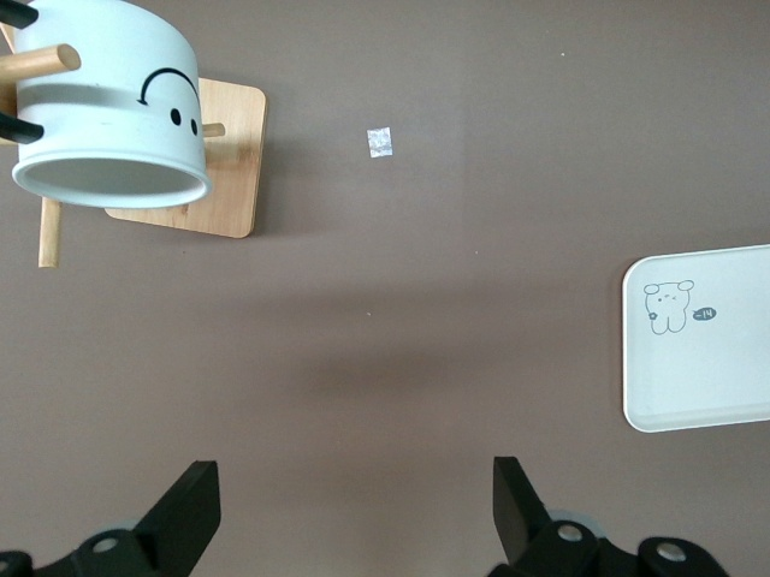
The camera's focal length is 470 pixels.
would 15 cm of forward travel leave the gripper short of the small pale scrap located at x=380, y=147 yes
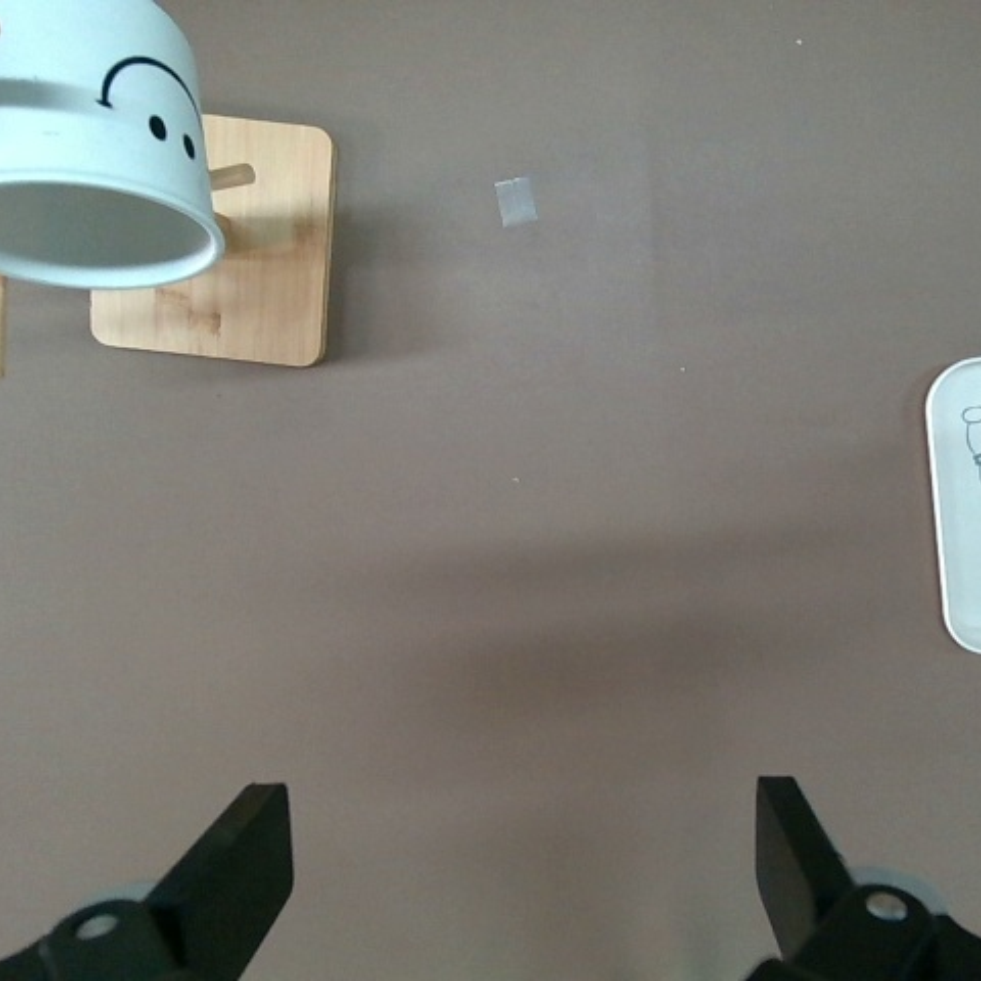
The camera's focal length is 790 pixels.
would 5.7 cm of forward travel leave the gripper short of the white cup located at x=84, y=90 yes
